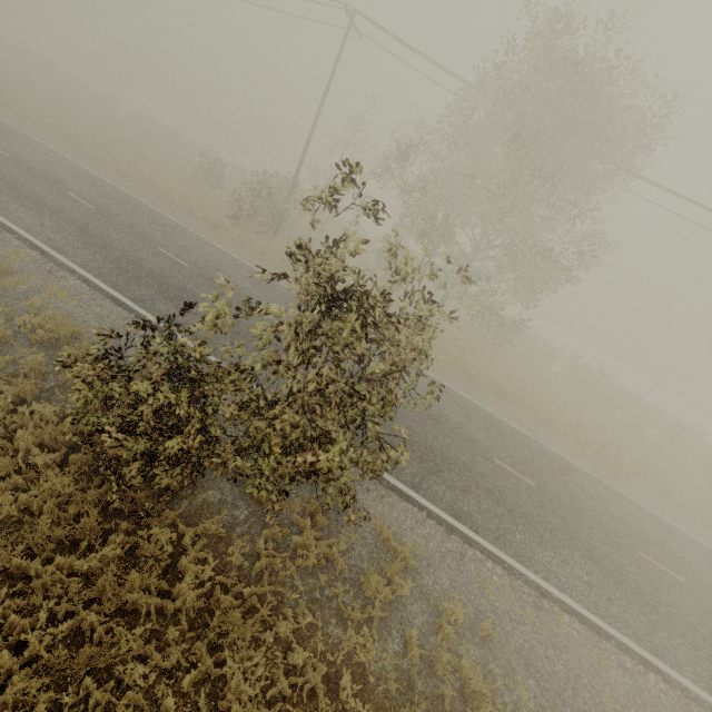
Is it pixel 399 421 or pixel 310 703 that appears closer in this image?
pixel 310 703

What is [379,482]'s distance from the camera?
9172 mm

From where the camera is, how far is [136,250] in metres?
13.3

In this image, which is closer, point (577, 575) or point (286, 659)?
point (286, 659)

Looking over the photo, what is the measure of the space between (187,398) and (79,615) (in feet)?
11.1

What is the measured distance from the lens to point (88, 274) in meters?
11.1

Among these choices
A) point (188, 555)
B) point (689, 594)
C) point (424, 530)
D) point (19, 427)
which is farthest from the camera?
point (689, 594)

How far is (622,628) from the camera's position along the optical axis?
333 inches

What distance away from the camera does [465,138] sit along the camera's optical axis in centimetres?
1769

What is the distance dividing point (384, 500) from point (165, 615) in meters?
4.98

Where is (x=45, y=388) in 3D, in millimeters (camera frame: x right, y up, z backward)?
(-6517, -688, -7461)

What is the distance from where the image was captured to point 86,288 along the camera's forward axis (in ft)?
34.9

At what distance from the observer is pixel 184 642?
521 centimetres

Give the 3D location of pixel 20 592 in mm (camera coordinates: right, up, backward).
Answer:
(-4637, -3268, -4922)

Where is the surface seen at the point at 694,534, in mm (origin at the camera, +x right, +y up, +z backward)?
(13485, -7108, -14172)

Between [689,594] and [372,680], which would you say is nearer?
[372,680]

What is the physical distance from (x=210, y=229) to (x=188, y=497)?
16615 mm

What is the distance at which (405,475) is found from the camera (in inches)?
378

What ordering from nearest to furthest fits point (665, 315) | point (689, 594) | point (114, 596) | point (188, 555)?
point (114, 596)
point (188, 555)
point (689, 594)
point (665, 315)

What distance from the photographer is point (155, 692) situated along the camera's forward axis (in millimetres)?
4684

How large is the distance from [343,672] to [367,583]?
1.40 m
